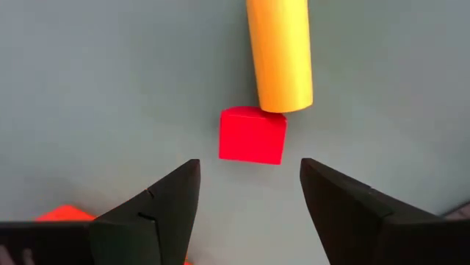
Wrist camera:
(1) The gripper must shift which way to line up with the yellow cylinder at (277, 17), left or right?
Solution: right
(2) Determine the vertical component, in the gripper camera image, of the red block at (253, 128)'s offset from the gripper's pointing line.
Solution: 8 millimeters up
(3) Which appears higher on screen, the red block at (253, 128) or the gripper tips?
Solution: the red block at (253, 128)
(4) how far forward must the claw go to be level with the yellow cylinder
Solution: 27 millimeters
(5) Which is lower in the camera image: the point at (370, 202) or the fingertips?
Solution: the point at (370, 202)
